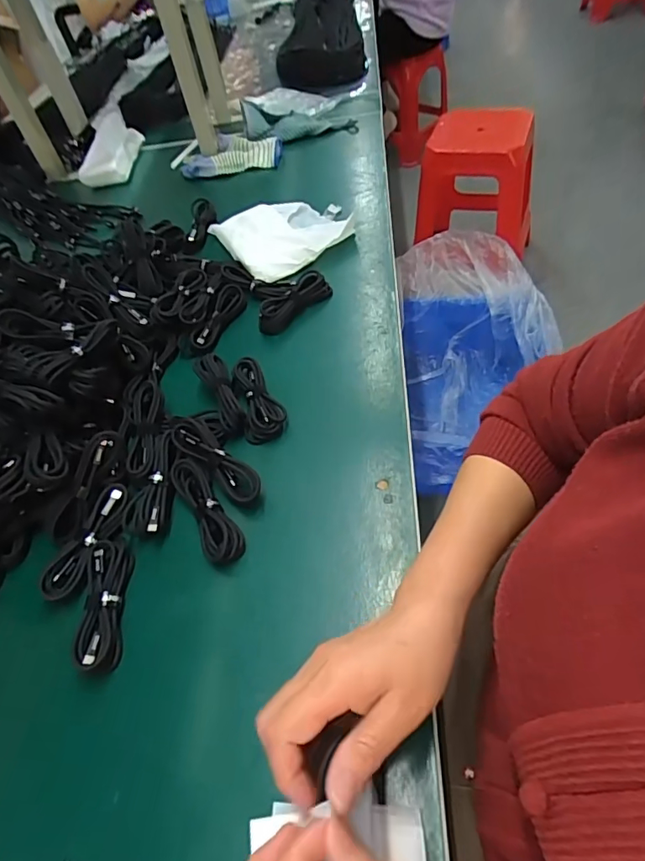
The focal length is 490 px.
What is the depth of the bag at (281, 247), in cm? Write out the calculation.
Edges: (240, 263), (352, 215)
Real size ≈ 18.2 cm
Size in pixels = √((352 - 240)² + (263 - 215)²) = 122 px
Distance from the camera = focal length × real size / size in pixels = 490 × 18.2 / 122 = 73.1 cm
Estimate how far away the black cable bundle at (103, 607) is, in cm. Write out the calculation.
Edges: (113, 540), (94, 675)
Real size ≈ 11.4 cm
Size in pixels = √((113 - 94)² + (675 - 540)²) = 136 px
Distance from the camera = focal length × real size / size in pixels = 490 × 11.4 / 136 = 41.1 cm
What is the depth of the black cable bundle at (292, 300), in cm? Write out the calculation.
Edges: (259, 328), (327, 282)
Real size ≈ 10.4 cm
Size in pixels = √((327 - 259)² + (328 - 282)²) = 82 px
Distance from the camera = focal length × real size / size in pixels = 490 × 10.4 / 82 = 62.1 cm
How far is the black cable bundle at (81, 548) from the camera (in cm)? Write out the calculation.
Edges: (127, 490), (48, 601)
Real size ≈ 12.4 cm
Size in pixels = √((127 - 48)² + (601 - 490)²) = 136 px
Distance from the camera = focal length × real size / size in pixels = 490 × 12.4 / 136 = 44.7 cm
